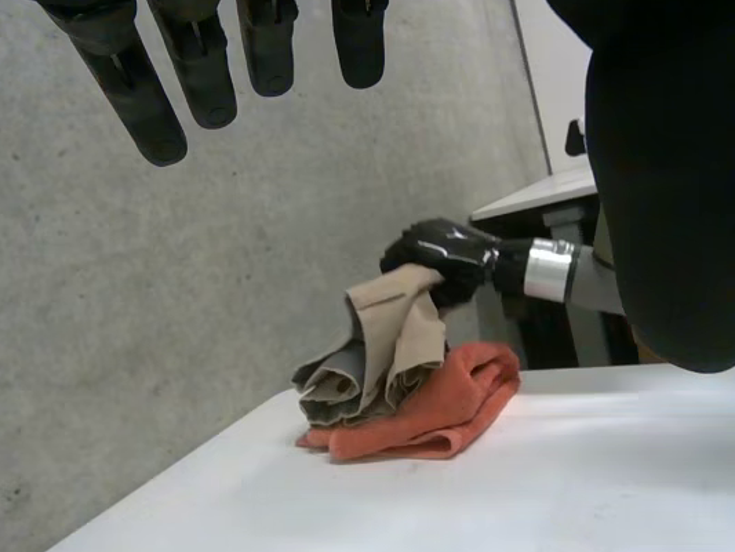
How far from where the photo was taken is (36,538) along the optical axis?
0.610m

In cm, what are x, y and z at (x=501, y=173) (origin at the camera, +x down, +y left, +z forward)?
(-39.5, -51.5, 208.3)

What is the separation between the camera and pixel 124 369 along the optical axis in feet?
2.389

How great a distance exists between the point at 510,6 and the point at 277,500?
2.506 metres

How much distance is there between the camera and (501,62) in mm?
2266

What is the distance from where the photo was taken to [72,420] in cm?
66.2

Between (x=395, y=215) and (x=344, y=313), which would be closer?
(x=344, y=313)

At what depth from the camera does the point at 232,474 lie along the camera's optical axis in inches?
26.19

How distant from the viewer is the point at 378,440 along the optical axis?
0.575m

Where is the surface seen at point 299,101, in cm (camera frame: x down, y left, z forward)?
(-36.0, 13.9, 112.2)

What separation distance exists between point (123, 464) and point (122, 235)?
0.308 metres

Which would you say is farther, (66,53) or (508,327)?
(508,327)

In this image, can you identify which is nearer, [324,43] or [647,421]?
[647,421]

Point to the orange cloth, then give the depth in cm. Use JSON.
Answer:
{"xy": [429, 417], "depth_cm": 55.3}

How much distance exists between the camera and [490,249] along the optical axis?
595mm

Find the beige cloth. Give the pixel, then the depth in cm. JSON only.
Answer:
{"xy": [382, 344], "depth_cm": 55.3}

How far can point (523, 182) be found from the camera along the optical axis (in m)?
2.293

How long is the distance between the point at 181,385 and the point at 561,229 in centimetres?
116.3

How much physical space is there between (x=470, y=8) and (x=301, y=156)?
1.337 meters
